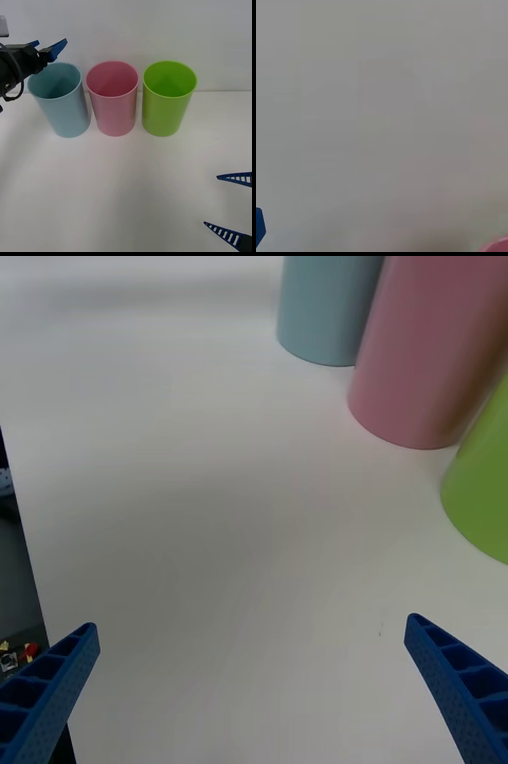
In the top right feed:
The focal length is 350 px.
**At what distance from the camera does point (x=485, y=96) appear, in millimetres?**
314 millimetres

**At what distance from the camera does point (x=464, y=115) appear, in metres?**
0.314 metres

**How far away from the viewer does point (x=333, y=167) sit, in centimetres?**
29.1 centimetres

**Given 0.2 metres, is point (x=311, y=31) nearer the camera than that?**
no

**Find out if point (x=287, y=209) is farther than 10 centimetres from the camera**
yes

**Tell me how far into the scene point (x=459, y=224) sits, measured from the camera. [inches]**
14.6 inches

